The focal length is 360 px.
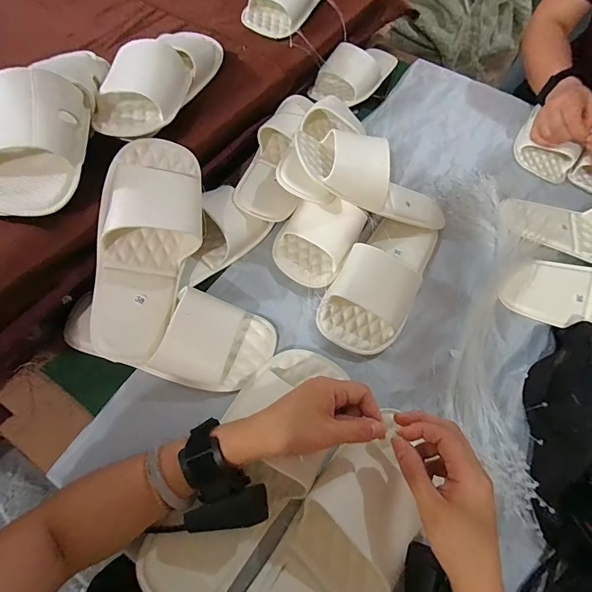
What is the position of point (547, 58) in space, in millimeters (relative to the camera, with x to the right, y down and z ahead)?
(516, -488, 739)

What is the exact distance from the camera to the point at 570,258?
533mm

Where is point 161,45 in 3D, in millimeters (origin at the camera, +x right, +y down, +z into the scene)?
(-160, -299, 418)

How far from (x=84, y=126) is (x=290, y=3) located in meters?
0.416

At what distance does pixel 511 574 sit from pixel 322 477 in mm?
213

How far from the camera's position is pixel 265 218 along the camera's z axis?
0.490 meters

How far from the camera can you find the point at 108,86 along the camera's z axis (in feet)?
1.331

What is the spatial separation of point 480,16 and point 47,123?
154.4 cm

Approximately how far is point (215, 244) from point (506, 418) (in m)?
0.414

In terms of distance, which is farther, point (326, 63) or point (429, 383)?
point (326, 63)

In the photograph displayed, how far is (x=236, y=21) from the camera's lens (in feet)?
1.889

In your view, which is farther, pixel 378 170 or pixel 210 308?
pixel 378 170

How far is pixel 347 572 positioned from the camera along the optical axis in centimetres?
32.8

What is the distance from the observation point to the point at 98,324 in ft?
1.246

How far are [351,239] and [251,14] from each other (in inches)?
16.90

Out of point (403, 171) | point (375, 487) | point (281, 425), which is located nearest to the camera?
point (281, 425)

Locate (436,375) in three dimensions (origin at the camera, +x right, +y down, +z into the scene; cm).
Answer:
(16.8, 9.5, 43.2)

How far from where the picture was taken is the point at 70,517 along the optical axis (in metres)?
0.305

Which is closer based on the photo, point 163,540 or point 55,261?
point 163,540

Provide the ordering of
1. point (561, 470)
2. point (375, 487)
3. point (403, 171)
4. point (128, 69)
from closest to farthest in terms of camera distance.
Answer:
1. point (375, 487)
2. point (561, 470)
3. point (128, 69)
4. point (403, 171)

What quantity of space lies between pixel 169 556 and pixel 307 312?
28.9 centimetres

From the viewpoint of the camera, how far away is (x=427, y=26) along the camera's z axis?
122.1cm

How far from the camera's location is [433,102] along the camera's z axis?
2.317 feet
